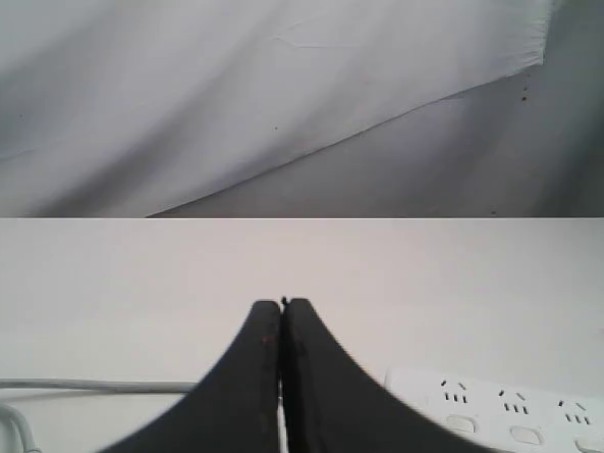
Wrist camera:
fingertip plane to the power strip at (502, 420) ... 17.9 cm
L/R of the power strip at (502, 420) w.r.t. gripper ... right
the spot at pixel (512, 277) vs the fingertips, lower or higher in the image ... higher
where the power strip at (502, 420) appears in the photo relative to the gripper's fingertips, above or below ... below
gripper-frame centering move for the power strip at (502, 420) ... right 15.5 cm, down 17.9 cm
